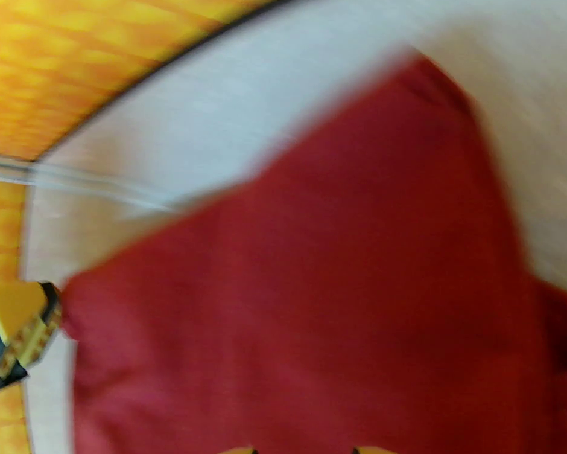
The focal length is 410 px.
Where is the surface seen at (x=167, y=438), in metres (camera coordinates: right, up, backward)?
(-0.062, -0.111, -0.186)

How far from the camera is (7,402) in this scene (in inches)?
20.08

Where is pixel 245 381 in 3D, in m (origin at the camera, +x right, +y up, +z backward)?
(-0.016, -0.065, -0.163)

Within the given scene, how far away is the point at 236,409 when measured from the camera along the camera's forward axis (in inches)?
6.43

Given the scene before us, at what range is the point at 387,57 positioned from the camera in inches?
5.77

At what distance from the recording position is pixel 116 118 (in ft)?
1.008

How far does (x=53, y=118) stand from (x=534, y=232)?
1.499 feet

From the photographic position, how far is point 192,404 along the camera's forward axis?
18.2cm

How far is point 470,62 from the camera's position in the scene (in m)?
0.124

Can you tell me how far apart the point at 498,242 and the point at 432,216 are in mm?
24

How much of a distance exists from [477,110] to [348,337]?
0.091 metres

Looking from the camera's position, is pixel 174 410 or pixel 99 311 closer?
pixel 174 410

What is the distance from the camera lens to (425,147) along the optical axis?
0.431 ft

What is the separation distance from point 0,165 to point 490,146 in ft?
2.232

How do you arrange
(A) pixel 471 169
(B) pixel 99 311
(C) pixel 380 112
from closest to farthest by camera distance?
(A) pixel 471 169
(C) pixel 380 112
(B) pixel 99 311

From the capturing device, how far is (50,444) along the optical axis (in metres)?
0.373

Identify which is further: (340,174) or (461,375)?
(340,174)

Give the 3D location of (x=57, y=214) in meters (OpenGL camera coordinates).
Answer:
(-0.244, 0.016, -0.387)

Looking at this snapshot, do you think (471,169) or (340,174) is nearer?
(471,169)

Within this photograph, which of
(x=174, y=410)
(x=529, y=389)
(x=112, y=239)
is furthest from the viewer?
(x=112, y=239)

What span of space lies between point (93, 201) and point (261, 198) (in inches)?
8.07

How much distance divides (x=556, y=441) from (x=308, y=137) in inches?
5.77

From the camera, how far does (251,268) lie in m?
0.173
